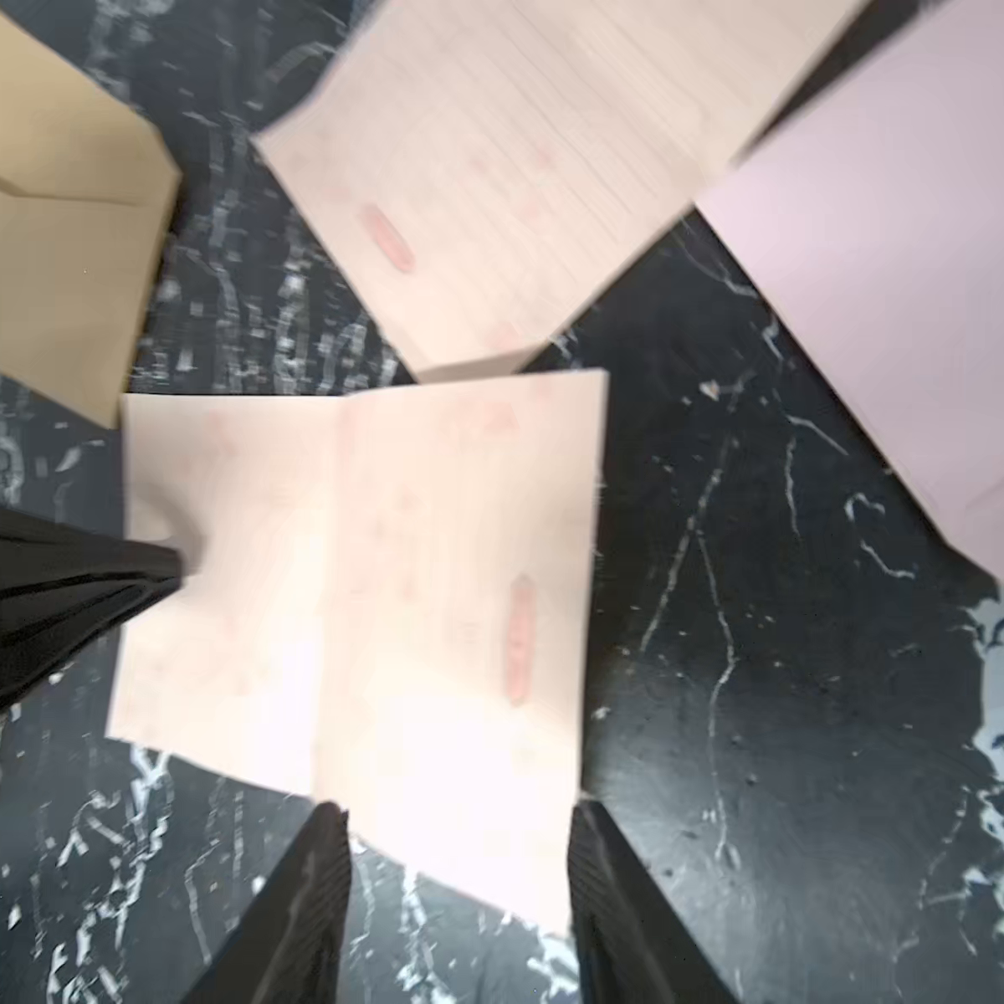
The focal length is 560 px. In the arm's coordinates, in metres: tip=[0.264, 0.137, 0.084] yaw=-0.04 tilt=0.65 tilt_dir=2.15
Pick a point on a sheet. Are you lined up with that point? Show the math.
Sheet: pixel (358, 663)
Where the gripper would land if lowered vertically: (575, 697)
Offset right in the image ~ -0.080 m
Offset up in the image ~ 0.003 m
Image right, in the arm's axes = (cos(yaw), sin(yaw)) = (cos(-0.04), sin(-0.04)) = (0.999, -0.040)
Image up, in the arm's axes = (-sin(yaw), cos(yaw)) = (0.040, 0.999)
Move = offset right * image right + offset up * image up = -0.080 * (0.999, -0.040) + 0.003 * (0.040, 0.999) = (-0.080, 0.006) m
Goal = tip + move = (0.264, 0.137) + (-0.080, 0.006) = (0.184, 0.143) m
Length of the move = sqrt((-0.080)**2 + 0.006**2) = 0.080 m
Lined up (within 0.02 m)? 0.080 >= 0.02, so no
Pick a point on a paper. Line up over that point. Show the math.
Paper: pixel (509, 137)
Where the gripper would land if lowered vertically: (575, 697)
Offset right in the image ~ -0.023 m
Offset up in the image ~ 0.174 m
Image right, in the arm's axes = (cos(yaw), sin(yaw)) = (cos(-0.04), sin(-0.04)) = (0.999, -0.040)
Image up, in the arm's axes = (-sin(yaw), cos(yaw)) = (0.040, 0.999)
Move = offset right * image right + offset up * image up = -0.023 * (0.999, -0.040) + 0.174 * (0.040, 0.999) = (-0.016, 0.175) m
Goal = tip + move = (0.264, 0.137) + (-0.016, 0.175) = (0.248, 0.312) m
Length of the move = sqrt((-0.016)**2 + 0.175**2) = 0.176 m
Already lined up (within 0.02 m)? 0.176 >= 0.02, so no
